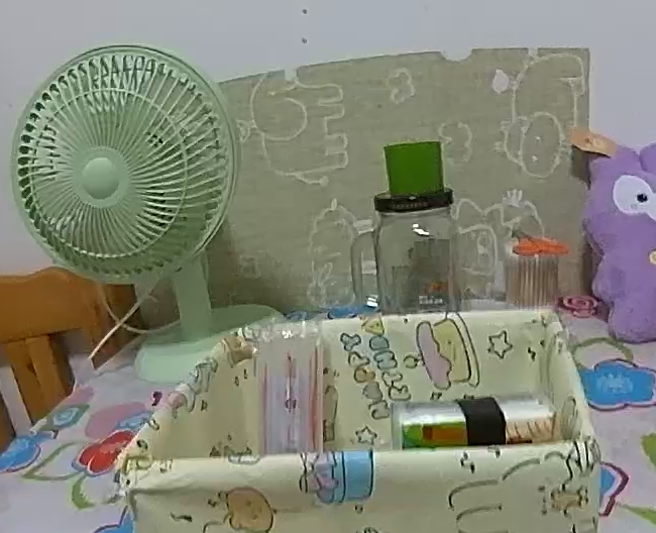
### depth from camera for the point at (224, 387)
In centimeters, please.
33.9 centimetres

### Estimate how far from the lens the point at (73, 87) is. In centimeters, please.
49.0 centimetres

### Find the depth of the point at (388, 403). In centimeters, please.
35.6 centimetres

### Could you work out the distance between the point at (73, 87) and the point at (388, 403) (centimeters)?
37.7 centimetres

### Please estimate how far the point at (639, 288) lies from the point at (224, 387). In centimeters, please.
37.2 centimetres

